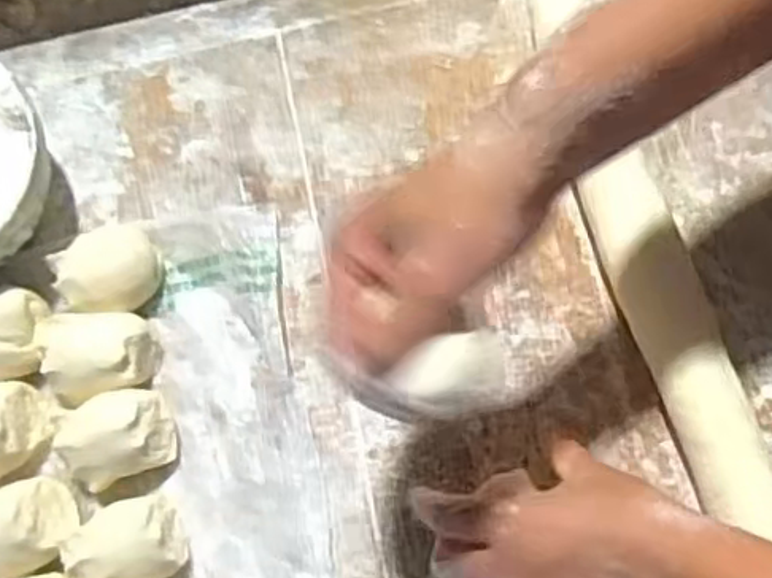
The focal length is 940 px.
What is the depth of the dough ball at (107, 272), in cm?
53.6
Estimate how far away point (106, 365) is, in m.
0.508
